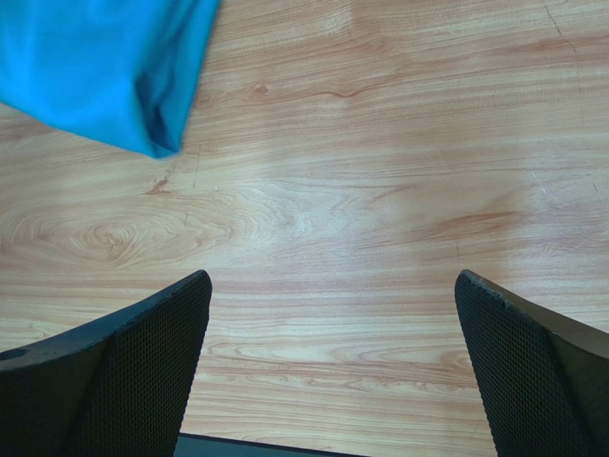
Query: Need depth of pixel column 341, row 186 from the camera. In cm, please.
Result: From where the picture was taken, pixel column 341, row 186 is about 26.6 centimetres away.
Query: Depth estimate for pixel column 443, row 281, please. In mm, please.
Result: Looking through the camera, pixel column 443, row 281 is about 249 millimetres away.
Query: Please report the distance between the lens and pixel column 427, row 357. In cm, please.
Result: Pixel column 427, row 357 sits 25.9 centimetres from the camera.
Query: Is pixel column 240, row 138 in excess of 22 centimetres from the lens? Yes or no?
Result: yes
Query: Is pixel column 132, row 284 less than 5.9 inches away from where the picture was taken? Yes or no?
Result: no
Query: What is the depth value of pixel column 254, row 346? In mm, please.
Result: In this image, the depth of pixel column 254, row 346 is roughly 309 millimetres.
